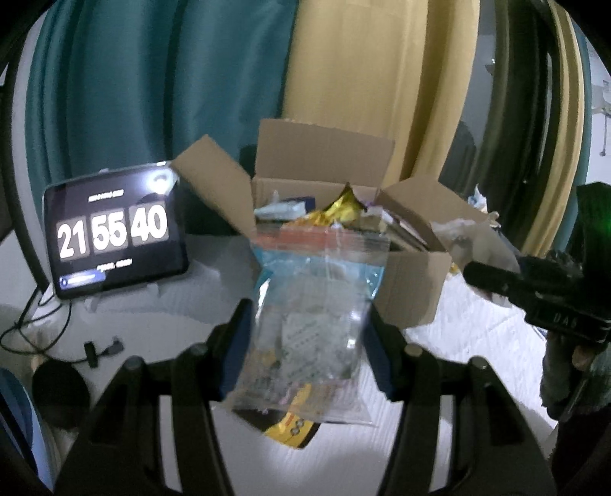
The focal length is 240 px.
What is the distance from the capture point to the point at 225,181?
260 mm

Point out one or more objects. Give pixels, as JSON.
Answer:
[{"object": "clear zip bag", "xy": [317, 305]}]

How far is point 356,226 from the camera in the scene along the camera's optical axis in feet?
1.07

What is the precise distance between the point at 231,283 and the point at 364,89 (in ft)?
1.28

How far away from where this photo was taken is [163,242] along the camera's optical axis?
300 millimetres

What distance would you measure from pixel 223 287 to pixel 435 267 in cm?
30.3

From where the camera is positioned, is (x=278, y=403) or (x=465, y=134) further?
(x=465, y=134)

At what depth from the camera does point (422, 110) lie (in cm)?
39.1

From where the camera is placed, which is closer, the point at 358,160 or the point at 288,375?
the point at 288,375

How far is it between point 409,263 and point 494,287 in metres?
0.13

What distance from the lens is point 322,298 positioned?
0.10m

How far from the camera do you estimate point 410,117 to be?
40.8cm

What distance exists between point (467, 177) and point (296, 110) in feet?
3.73

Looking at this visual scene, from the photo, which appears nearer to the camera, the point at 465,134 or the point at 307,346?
the point at 307,346

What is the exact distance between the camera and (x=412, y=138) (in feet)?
1.44

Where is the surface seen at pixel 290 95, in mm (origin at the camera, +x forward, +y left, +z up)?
(333, 24, 252)

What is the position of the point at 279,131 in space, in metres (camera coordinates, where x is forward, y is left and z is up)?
(0.350, 0.041, 0.190)

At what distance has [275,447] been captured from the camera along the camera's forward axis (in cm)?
16.2
